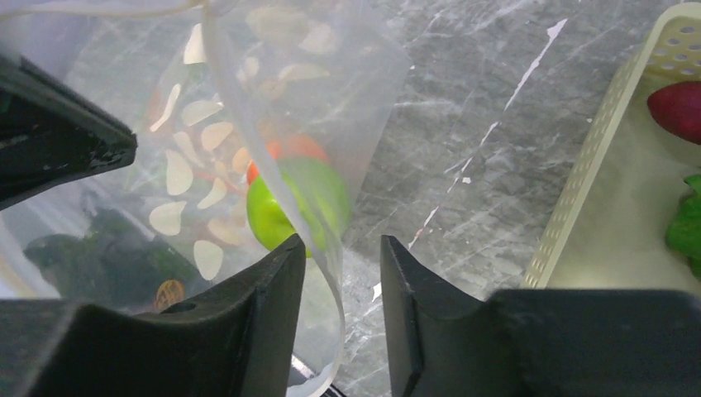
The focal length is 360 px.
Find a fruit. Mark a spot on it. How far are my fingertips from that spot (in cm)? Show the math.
Where the fingertips would meet: at (343, 242), depth ≈ 14.9 cm
Fruit: at (675, 101), depth ≈ 27.9 cm
Forward = object depth - fingertip depth = 27.9 - 14.9 = 13.0 cm
Right of the fingertips ≈ 25.7 cm
Down from the fingertips ≈ -9.4 cm
Total distance = √(forward² + right² + down²) = √(13.0² + 25.7² + (-9.4)²) = 30.3 cm
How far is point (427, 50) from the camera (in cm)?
36.5
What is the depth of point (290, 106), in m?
0.396
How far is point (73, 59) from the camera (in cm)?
48.1
